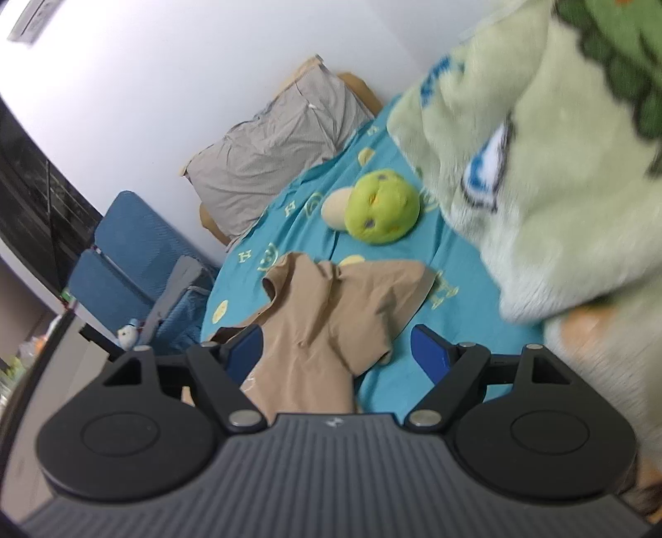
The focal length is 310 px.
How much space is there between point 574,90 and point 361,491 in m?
0.206

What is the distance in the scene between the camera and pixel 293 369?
36.8cm

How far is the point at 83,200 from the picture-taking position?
1.208 metres

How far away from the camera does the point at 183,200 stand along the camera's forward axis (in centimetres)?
123.0

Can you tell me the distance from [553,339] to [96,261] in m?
1.755

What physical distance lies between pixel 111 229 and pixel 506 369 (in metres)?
1.587

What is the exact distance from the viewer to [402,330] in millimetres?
348

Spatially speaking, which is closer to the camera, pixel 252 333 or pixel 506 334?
pixel 252 333

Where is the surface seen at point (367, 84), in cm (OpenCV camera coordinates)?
(12.1, -69.9, 109.8)

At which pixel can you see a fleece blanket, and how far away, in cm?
[538, 166], 14.4 cm

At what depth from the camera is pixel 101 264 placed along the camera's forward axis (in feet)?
4.089

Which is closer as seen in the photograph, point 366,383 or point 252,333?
point 252,333

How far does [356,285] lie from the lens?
1.393 feet

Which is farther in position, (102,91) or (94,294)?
(94,294)

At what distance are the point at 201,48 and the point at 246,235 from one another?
80.1 centimetres

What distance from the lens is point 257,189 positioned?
100.7 cm

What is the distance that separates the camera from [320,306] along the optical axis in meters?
0.420

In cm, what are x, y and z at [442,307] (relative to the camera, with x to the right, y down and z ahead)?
(12.3, 5.8, 34.5)
